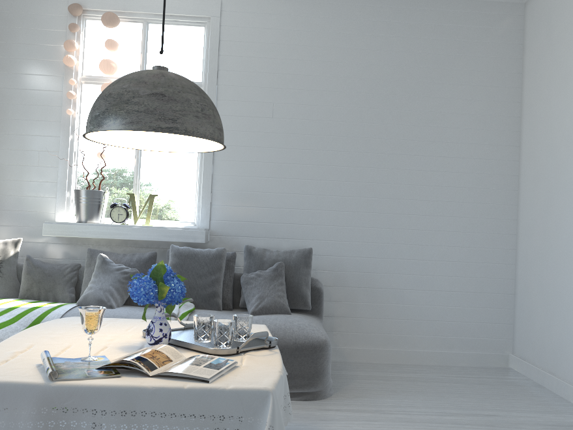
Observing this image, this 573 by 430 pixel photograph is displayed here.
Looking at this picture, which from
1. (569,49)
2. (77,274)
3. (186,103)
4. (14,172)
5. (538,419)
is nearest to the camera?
(186,103)

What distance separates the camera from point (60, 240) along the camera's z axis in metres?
5.63

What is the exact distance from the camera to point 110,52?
18.9ft

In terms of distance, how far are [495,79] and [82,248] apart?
14.5ft

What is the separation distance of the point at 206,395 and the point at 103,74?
15.2ft

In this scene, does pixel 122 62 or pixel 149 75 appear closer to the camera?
pixel 149 75

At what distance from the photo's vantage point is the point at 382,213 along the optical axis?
18.7 feet

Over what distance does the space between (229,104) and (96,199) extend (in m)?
1.56

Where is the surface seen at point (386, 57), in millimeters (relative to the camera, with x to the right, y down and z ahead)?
(1003, -1578, 5746)

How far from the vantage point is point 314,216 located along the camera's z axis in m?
5.68

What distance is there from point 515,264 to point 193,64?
3.78 meters

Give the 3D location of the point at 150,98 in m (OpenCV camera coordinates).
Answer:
(-0.53, -0.45, 2.26)

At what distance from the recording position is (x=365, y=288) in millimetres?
5674

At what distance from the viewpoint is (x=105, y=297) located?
4.74 metres

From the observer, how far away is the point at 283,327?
443cm

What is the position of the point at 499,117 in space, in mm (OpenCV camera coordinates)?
(2132, -977, 5751)

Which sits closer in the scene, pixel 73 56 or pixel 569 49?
pixel 569 49

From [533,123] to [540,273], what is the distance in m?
1.43

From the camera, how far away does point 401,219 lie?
570cm

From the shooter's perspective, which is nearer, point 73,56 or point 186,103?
point 186,103

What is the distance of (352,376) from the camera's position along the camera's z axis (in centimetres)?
503

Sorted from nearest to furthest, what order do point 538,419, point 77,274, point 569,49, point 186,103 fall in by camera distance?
point 186,103 → point 538,419 → point 569,49 → point 77,274

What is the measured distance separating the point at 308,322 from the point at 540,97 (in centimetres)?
302
